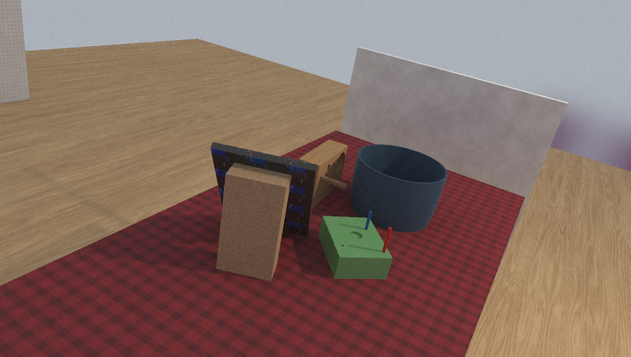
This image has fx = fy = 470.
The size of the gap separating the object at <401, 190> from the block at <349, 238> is 2 in.
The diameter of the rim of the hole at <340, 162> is 2 in.
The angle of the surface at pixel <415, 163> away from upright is 1 degree.
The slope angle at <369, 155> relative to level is 90 degrees.
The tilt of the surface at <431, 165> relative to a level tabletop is 90 degrees.
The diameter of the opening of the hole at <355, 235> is 1 in.
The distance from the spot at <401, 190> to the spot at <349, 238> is 7 in.
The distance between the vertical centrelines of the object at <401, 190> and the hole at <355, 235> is 9 in.
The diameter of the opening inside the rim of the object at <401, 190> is 8 in.
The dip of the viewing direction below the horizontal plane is 25 degrees.
